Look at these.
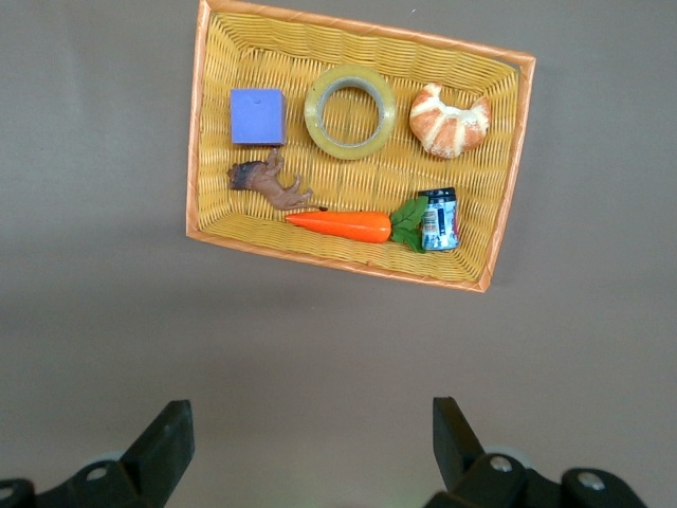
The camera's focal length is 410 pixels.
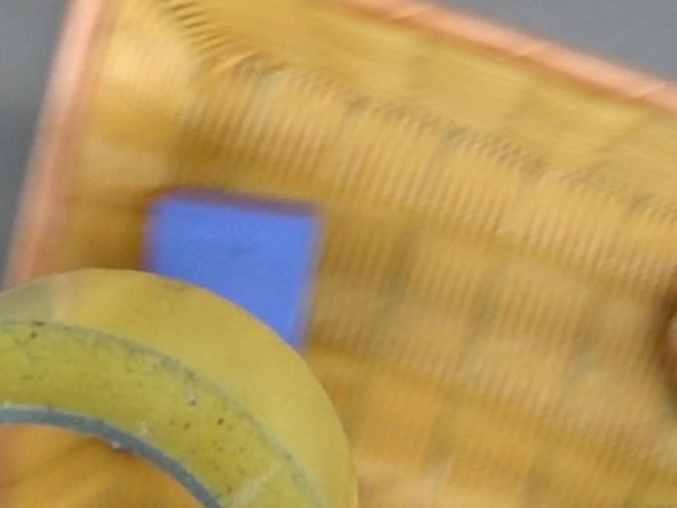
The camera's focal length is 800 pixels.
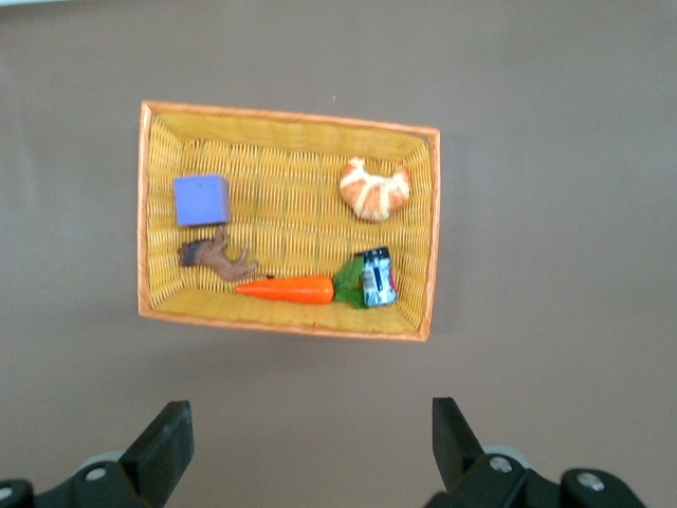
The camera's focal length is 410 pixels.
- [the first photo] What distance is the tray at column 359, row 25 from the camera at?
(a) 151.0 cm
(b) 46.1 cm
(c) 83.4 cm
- b
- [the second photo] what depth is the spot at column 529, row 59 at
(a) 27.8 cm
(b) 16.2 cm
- a
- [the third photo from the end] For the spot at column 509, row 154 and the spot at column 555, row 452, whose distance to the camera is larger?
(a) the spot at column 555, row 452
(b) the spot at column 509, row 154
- a
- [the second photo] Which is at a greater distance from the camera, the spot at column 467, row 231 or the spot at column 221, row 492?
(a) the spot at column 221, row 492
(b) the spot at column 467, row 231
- b
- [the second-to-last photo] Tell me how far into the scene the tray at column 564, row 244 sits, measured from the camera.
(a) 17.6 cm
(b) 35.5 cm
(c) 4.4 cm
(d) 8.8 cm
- b
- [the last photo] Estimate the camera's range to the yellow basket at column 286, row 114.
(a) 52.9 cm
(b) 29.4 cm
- a
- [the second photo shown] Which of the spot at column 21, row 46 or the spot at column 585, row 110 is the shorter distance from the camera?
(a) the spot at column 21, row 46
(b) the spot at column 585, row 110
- b
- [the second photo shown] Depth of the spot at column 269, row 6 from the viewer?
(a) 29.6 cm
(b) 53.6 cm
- a
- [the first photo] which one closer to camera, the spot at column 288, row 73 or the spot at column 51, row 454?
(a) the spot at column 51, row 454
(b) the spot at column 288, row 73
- b
